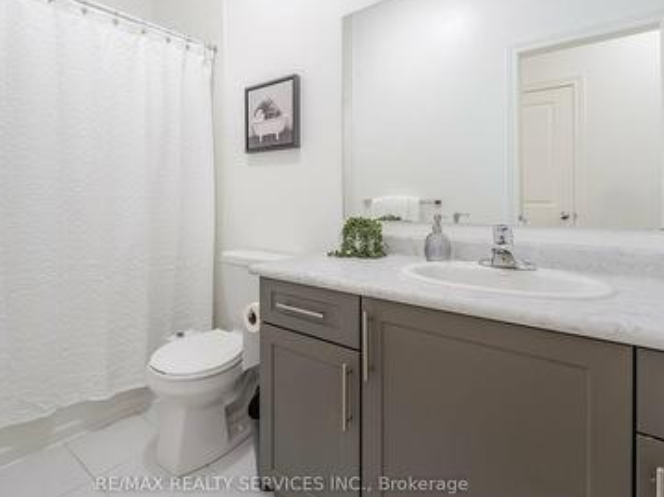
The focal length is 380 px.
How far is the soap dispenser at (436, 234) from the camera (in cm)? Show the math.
Edges: (438, 213), (437, 261)
Physical span ≈ 16.5 cm
Span in the image = √((438 − 437)² + (261 − 213)²) = 48 px
Distance = focal length × physical span ÷ span in the image = 380 × 16.5 ÷ 48 = 130.6 cm
